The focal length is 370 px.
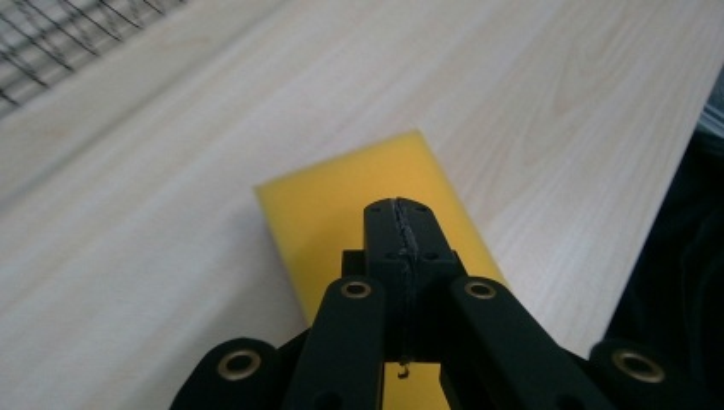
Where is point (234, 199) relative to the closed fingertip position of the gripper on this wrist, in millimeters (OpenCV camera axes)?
(-66, -10, 50)

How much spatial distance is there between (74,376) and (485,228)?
0.572ft

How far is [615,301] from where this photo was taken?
170 millimetres

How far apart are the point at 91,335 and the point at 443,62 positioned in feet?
0.683

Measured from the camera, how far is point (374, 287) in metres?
0.072

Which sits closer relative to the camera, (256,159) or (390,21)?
(256,159)

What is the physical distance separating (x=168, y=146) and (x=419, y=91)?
12.7 cm

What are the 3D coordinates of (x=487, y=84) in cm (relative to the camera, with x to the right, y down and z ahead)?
(7.0, -6.8, 20.7)

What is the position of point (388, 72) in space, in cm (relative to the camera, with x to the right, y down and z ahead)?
(1.4, -7.2, 20.1)

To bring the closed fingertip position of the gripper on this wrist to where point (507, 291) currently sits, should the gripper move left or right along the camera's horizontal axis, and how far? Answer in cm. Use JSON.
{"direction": "right", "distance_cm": 1.9}

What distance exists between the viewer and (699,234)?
0.822 feet

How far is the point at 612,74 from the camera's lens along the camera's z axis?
0.224 meters

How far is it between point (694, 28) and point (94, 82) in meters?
0.364

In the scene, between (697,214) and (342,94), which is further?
(697,214)

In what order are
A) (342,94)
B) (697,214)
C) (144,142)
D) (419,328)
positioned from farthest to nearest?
(697,214) → (342,94) → (144,142) → (419,328)

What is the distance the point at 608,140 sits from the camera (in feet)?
0.670

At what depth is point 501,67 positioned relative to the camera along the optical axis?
0.213 meters

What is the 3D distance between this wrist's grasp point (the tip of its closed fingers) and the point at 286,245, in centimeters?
3.7

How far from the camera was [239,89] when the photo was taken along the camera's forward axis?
0.604ft

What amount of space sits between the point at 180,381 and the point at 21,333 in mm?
60

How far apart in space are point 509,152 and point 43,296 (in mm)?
213

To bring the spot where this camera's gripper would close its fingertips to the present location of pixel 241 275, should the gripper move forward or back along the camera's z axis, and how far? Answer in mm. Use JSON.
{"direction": "forward", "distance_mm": 38}

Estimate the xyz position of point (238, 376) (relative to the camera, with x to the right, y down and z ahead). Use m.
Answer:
(-0.018, 0.025, 0.054)

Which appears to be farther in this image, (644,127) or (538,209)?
(644,127)

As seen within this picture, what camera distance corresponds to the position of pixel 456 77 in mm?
206

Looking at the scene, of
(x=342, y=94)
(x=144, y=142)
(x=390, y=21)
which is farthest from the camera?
(x=390, y=21)

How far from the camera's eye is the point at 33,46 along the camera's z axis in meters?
0.177
